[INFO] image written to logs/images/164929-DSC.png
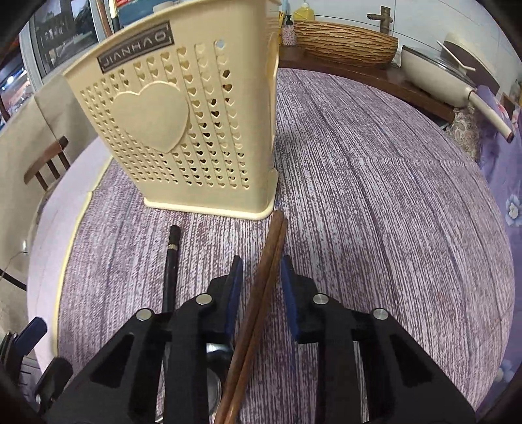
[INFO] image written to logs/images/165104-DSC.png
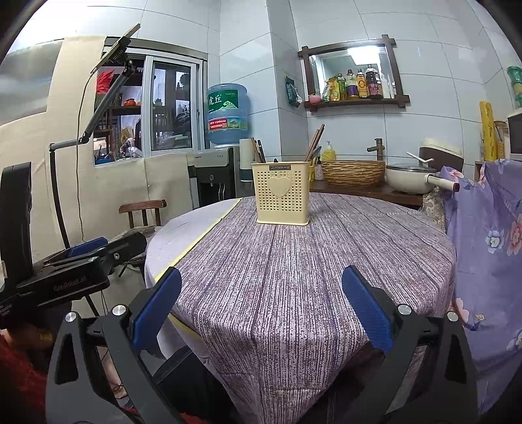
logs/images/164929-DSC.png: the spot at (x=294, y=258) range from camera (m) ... 0.143
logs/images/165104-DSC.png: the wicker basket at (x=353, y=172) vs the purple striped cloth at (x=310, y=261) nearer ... purple striped cloth
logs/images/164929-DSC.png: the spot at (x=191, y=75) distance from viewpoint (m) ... 0.072
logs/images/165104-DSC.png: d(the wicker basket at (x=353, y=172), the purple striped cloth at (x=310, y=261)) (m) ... 0.752
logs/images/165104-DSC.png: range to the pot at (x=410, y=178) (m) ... 0.701
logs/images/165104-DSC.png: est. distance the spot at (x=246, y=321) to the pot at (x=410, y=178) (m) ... 0.888
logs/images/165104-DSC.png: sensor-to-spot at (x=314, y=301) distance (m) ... 0.218
